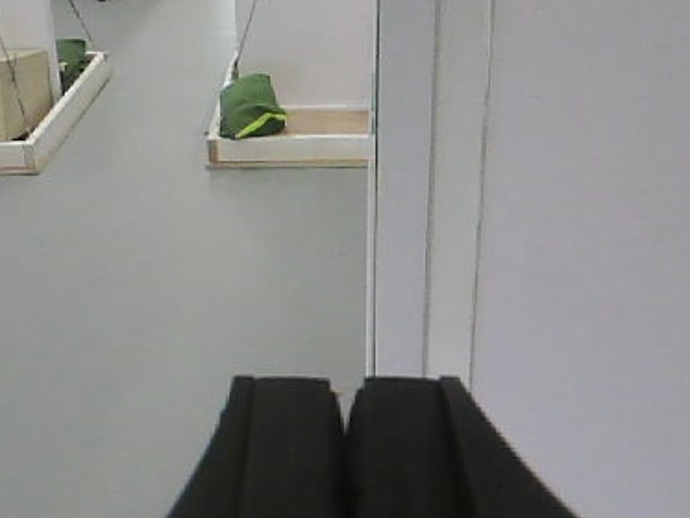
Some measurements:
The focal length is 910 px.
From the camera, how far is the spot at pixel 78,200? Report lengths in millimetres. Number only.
2625

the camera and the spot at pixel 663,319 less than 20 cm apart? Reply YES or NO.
NO

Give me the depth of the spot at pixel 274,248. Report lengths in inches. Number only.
91.4

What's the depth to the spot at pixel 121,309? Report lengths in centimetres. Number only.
206.2

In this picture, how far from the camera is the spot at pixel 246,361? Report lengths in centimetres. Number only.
187.6

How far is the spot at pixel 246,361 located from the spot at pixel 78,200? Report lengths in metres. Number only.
1.009

